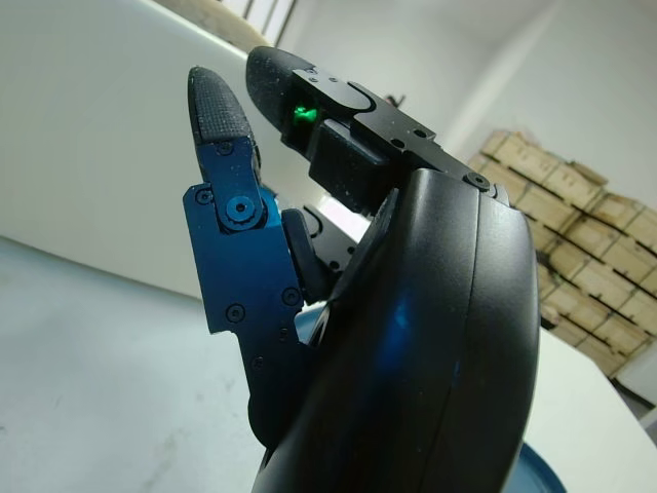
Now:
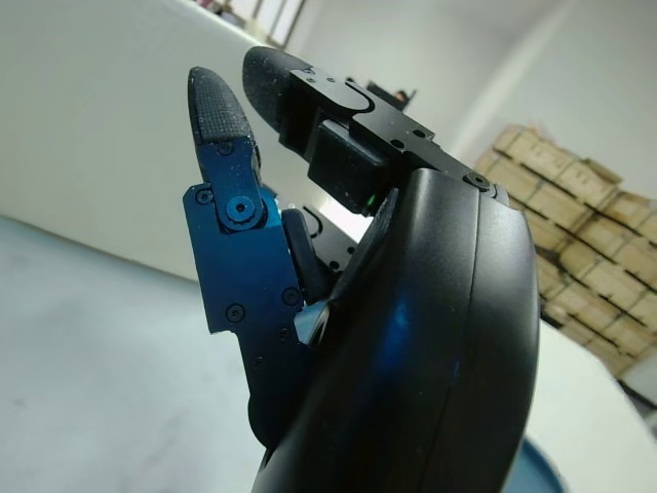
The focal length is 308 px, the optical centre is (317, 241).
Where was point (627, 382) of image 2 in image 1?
[621, 381]
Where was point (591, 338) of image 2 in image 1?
[583, 338]
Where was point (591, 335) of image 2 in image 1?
[583, 335]
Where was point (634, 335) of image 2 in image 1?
[626, 334]
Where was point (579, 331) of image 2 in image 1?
[571, 331]
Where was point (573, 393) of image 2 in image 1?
[566, 396]
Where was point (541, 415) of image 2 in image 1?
[536, 419]
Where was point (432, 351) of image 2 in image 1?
on the gripper
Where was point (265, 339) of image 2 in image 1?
on the gripper
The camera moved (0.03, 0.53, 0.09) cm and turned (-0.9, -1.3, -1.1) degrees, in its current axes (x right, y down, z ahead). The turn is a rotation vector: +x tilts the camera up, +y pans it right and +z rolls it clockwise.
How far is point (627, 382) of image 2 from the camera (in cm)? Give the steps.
Same point in image 1: (621, 381)
Lens distortion: too large to triangulate
Estimated depth ≈ 287.6 cm
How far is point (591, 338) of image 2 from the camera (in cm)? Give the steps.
Same point in image 1: (583, 338)
Lens distortion: small
Without the rotation = (583, 338) rotated by (0.9, 1.3, 1.1) degrees = (592, 340)
Shift in y = 340 - 338 = 2 px, too small to triangulate
Estimated depth ≈ 291.9 cm
